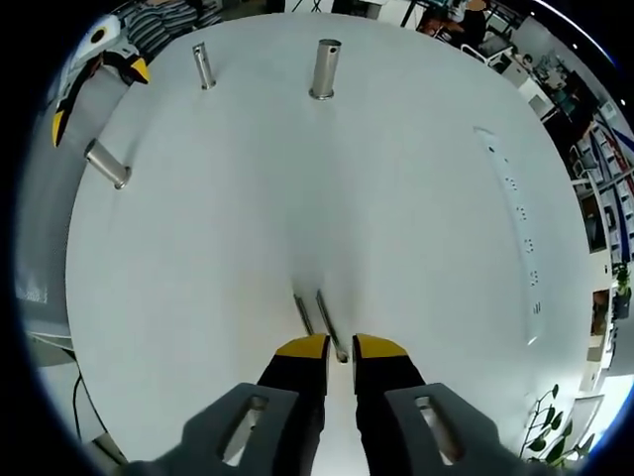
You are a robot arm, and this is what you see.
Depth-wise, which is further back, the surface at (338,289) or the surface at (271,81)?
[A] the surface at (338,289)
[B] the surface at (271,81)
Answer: [B] the surface at (271,81)
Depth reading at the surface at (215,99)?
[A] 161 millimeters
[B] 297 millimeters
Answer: [A] 161 millimeters
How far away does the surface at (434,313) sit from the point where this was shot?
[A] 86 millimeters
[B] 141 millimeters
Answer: [B] 141 millimeters
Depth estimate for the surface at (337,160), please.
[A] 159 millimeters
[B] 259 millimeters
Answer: [A] 159 millimeters
